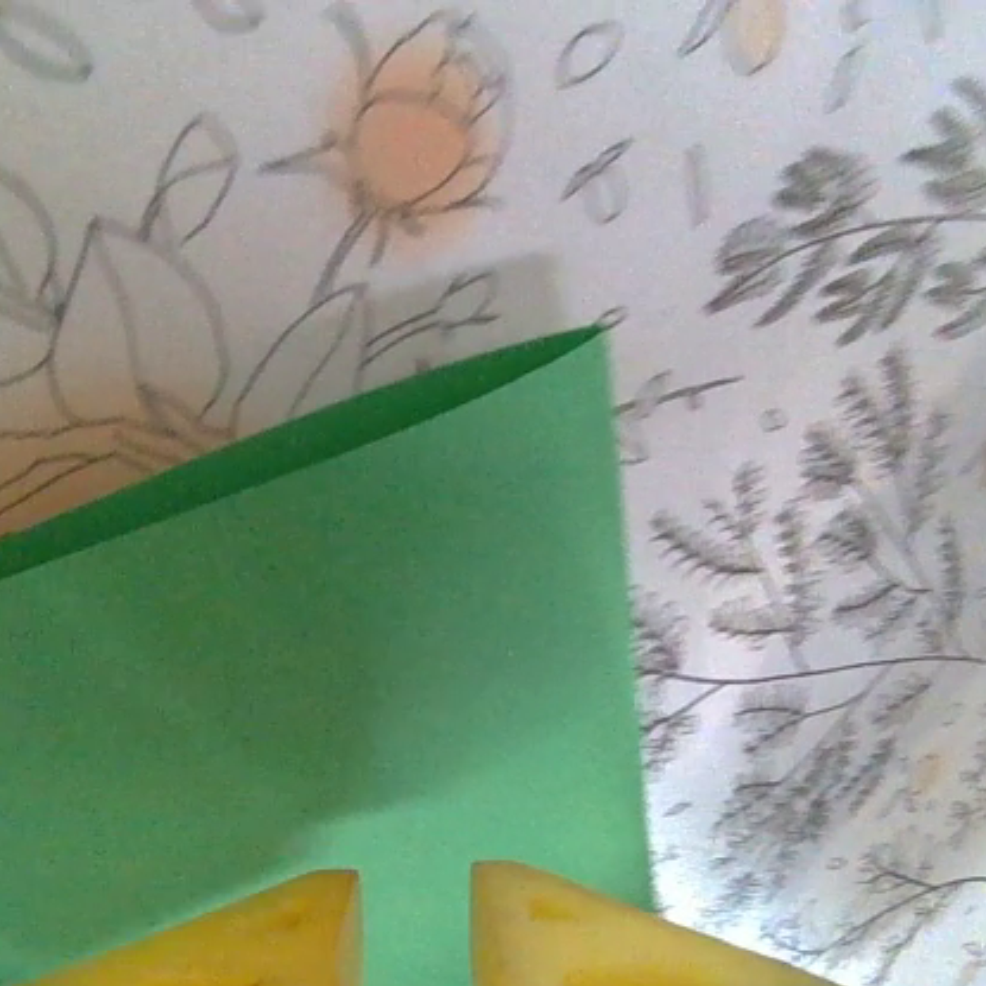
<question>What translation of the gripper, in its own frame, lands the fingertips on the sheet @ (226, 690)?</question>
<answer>0.8 in left / 0.8 in up / 0.3 in forward</answer>
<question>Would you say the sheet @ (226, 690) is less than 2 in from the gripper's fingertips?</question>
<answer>yes</answer>
